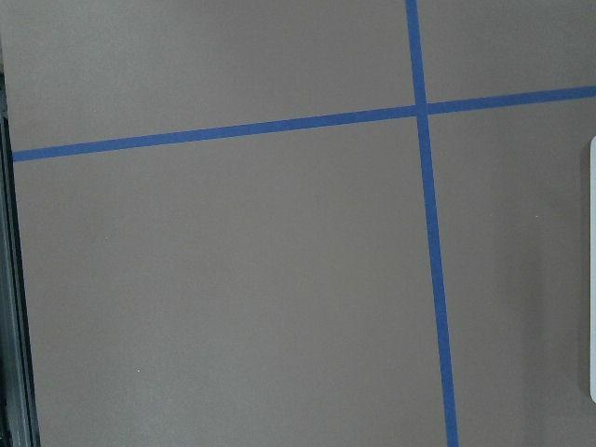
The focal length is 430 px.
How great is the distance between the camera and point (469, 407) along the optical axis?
0.39 metres

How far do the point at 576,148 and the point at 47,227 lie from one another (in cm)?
49.9

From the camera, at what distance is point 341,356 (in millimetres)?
402

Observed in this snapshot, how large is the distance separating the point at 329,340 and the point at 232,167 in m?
0.19

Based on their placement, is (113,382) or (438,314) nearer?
(438,314)

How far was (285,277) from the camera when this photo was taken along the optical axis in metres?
0.41

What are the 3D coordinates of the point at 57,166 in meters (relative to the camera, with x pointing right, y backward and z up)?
(-0.235, -0.422, 0.058)

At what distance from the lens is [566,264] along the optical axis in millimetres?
384

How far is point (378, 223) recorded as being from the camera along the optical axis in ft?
1.30

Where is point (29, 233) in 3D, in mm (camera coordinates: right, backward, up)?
(-264, -425, -7)

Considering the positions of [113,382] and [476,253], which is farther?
[113,382]

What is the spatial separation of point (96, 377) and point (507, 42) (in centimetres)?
49.6

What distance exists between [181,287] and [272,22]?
0.863ft

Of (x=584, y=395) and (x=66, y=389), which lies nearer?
(x=584, y=395)

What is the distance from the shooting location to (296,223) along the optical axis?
0.40m

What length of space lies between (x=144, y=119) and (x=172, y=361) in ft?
0.77

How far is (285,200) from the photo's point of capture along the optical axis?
404 millimetres

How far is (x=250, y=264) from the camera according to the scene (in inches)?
16.05

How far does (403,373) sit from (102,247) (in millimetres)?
309

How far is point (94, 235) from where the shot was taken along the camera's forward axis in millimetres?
419

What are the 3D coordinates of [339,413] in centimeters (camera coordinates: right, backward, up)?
(3.8, -40.2, -17.5)
